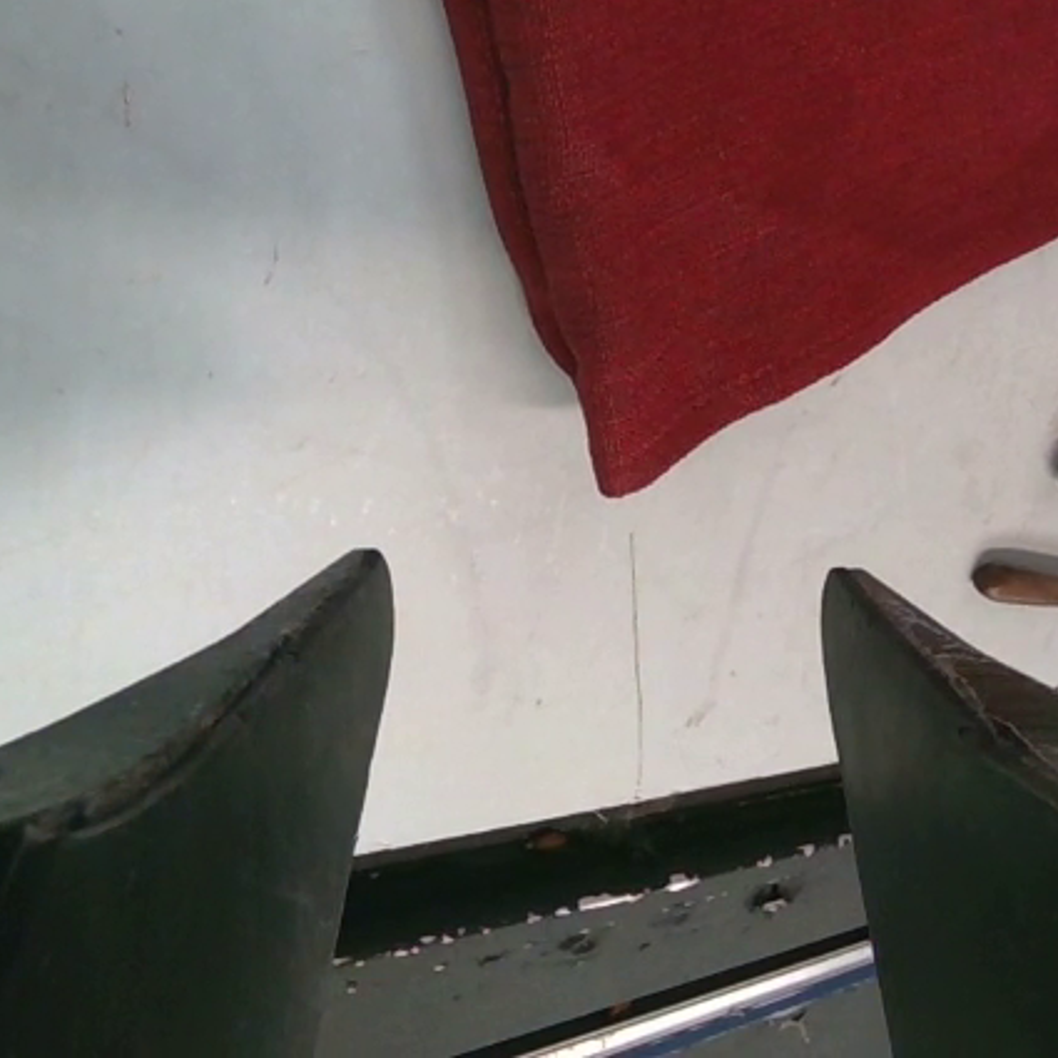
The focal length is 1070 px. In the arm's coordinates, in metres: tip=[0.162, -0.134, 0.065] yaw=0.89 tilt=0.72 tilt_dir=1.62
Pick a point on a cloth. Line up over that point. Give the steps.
Cloth: at (832, 73)
Where the gripper would land: (425, 448)
Error right in the picture ≈ 0.087 m
Error up in the picture ≈ 0.061 m
Picture right, in the arm's axes = (cos(yaw), sin(yaw)) = (cos(0.89), sin(0.89)) = (0.629, 0.777)
Picture up, in the arm's axes = (-sin(yaw), cos(yaw)) = (-0.777, 0.629)
Move = error right · picture right + error up · picture up = 0.087 · (0.629, 0.777) + 0.061 · (-0.777, 0.629) = (0.007, 0.106) m
Goal = tip + move = (0.162, -0.134) + (0.007, 0.106) = (0.169, -0.028) m
Length of the move = √(0.007² + 0.106²) = 0.106 m
Already lined up (within 0.02 m)? 0.106 ≥ 0.02, so no
